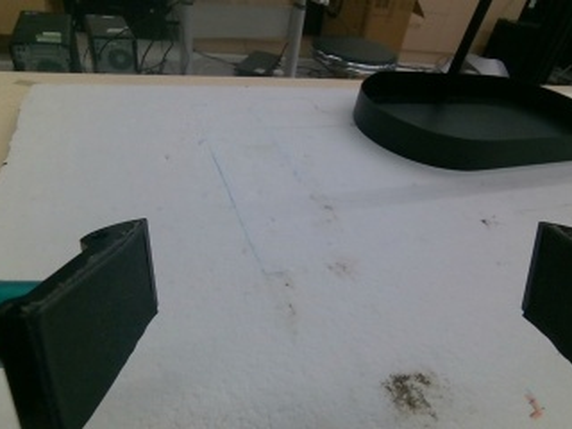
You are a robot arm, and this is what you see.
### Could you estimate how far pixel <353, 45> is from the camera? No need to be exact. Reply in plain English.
Judging by eye, pixel <353, 45> is 1.39 m from the camera.

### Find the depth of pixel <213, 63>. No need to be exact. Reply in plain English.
The distance between the lens and pixel <213, 63> is 2.28 m.

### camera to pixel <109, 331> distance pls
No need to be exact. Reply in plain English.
The estimated depth of pixel <109, 331> from the camera is 0.07 m.

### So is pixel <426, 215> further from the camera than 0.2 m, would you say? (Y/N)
Y

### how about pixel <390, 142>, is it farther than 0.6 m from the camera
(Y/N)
N

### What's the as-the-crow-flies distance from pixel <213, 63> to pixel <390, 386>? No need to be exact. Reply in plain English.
Between pixel <213, 63> and pixel <390, 386>, the distance is 2.36 m.

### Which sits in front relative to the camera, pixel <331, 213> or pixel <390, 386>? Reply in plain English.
Checking pixel <331, 213> against pixel <390, 386>, the one with less depth is pixel <390, 386>.

